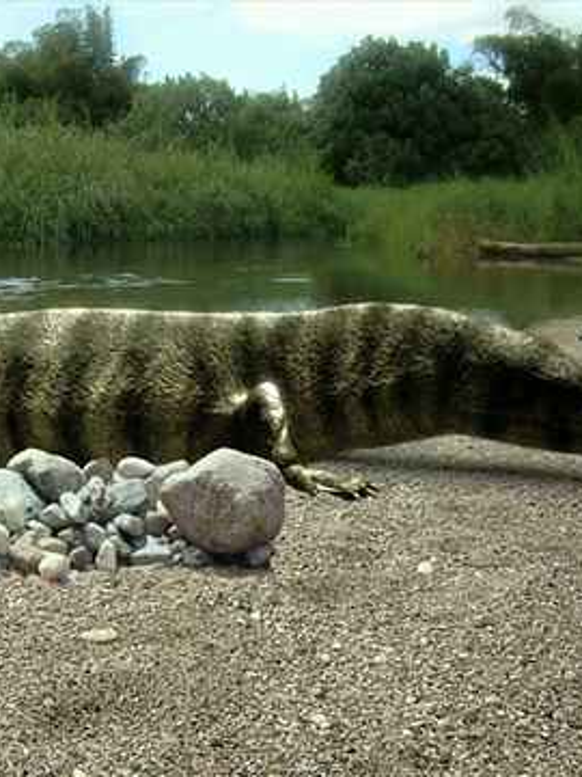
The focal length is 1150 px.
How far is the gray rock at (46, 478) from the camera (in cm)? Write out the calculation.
Edges: (24, 450), (74, 493)
Physical span ≈ 22.0 cm
Span in the image = √((74 - 24)² + (493 - 450)²) = 66 px
Distance = focal length · physical span / span in the image = 1150 · 22.0 / 66 = 383.3 cm
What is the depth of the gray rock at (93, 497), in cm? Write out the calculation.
Edges: (93, 476), (93, 521)
Physical span ≈ 14.2 cm
Span in the image = 521 - 476 = 45 px
Distance = focal length · physical span / span in the image = 1150 · 14.2 / 45 = 362.9 cm
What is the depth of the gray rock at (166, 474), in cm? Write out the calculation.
Edges: (187, 462), (149, 502)
Physical span ≈ 18.2 cm
Span in the image = √((187 - 149)² + (502 - 462)²) = 55 px
Distance = focal length · physical span / span in the image = 1150 · 18.2 / 55 = 380.5 cm
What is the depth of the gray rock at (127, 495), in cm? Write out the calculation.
Edges: (107, 496), (150, 496)
Physical span ≈ 13.4 cm
Span in the image = 150 - 107 = 43 px
Distance = focal length · physical span / span in the image = 1150 · 13.4 / 43 = 358.4 cm
